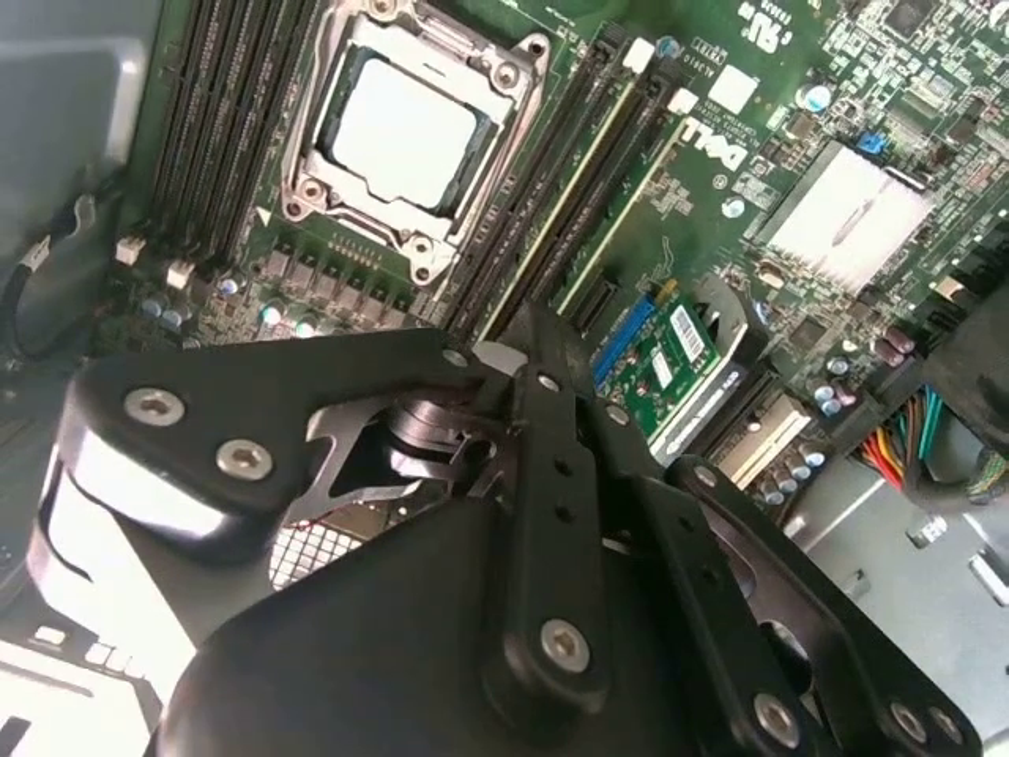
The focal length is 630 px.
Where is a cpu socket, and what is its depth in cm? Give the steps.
Location: (415, 109)
Edge pixels: (298, 108), (509, 167)
Apparent size = √((509 - 298)² + (167 - 108)²) = 219 px
True size ≈ 7.8 cm
Distance from the camera = focal length · true size / apparent size = 630 · 7.8 / 219 = 22.4 cm
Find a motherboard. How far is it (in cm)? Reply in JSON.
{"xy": [748, 190], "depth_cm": 23.4}
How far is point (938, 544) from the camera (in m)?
0.231
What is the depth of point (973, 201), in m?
0.232
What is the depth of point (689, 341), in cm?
21.0
